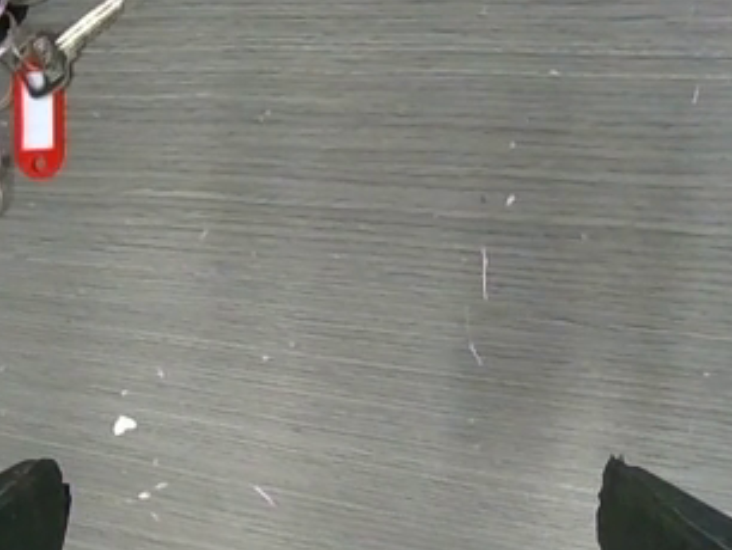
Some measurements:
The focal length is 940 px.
Operator: Please report the distance between the lens and the spot at (x=307, y=273). (in mm) Reply in plain English.
Robot: Roughly 332 millimeters.
Operator: Who is nearer to the camera, the desk at (x=546, y=144) or the spot at (x=135, y=209)? Reply in plain English.
Robot: Closer: the desk at (x=546, y=144)
Operator: What's the spatial distance between the desk at (x=546, y=144) and the spot at (x=307, y=273)? (in mm) Reply in plain English.
Robot: The distance is about 92 millimeters.
Operator: What's the camera's distance to the spot at (x=560, y=484)? (in mm) Reply in plain English.
Robot: The spot at (x=560, y=484) sits about 300 millimeters away.
Operator: Distance of the spot at (x=305, y=347) from the lens? (in mm) Reply in plain English.
Robot: About 332 millimeters from the camera.
Operator: What's the depth to the spot at (x=486, y=379)? (in mm) Reply in plain English.
Robot: Depth: 309 millimeters.
Operator: Give the depth of the spot at (x=405, y=132) relative to the camera. (in mm) Reply in plain English.
Robot: About 320 millimeters from the camera.
